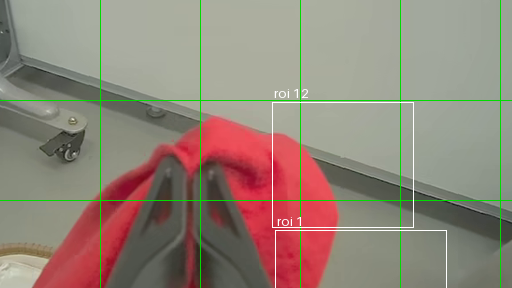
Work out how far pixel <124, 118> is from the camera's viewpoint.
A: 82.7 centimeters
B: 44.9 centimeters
A
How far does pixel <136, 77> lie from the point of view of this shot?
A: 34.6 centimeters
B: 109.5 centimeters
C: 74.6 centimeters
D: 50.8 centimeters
C
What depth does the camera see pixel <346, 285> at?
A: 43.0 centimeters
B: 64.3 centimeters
B
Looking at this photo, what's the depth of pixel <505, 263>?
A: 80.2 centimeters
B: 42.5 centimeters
B
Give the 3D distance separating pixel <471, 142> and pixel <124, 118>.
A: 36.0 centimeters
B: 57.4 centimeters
B
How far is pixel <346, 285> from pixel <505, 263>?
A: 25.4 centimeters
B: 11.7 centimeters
A
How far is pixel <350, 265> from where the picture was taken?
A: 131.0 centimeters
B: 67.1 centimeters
B
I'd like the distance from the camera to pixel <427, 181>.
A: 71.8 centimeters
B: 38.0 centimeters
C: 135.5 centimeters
A
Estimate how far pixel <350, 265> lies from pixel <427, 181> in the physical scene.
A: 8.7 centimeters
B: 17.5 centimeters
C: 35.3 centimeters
B
